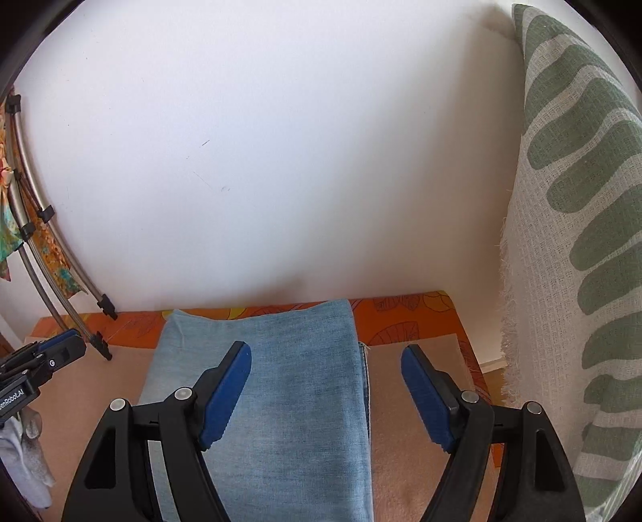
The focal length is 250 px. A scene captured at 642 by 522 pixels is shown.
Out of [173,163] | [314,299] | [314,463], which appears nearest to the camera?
[314,463]

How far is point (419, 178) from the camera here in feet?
0.726

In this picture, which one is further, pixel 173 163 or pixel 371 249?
pixel 371 249

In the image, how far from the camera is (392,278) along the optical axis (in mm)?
308

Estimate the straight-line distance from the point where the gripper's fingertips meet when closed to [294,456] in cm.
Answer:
10.8

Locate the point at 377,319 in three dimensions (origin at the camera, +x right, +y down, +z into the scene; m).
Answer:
(0.072, 0.057, 0.321)

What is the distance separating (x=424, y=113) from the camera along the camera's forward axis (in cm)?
17.7

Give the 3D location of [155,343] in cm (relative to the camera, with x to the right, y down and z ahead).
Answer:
(-25.1, 10.1, 29.9)

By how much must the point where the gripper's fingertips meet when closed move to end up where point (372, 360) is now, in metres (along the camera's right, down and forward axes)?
(0.057, 0.061, 0.143)

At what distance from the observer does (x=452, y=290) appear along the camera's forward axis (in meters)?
0.326

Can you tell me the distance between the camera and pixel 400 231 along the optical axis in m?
0.263

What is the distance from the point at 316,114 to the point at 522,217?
0.214 metres

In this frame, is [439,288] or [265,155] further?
[439,288]

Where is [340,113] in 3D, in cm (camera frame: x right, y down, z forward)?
(1.5, -14.1, 18.0)

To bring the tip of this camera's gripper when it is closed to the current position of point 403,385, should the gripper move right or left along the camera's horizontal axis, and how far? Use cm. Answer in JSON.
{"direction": "right", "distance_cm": 8.8}

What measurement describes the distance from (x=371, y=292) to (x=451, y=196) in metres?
0.159

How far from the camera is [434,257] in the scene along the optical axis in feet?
0.948

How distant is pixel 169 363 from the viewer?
0.758 ft

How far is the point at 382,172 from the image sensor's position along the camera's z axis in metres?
0.218

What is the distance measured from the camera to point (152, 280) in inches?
11.28

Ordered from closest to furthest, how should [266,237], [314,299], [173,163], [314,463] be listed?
[314,463] < [173,163] < [266,237] < [314,299]

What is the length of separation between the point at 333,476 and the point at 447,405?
12.9 centimetres

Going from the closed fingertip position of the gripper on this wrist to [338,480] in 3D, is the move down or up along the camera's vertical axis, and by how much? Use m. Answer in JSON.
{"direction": "down", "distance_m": 0.110}

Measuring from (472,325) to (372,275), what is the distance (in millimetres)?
232

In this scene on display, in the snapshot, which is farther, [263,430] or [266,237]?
[266,237]

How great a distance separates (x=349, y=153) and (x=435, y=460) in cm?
30.3

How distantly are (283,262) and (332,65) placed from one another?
0.213 meters
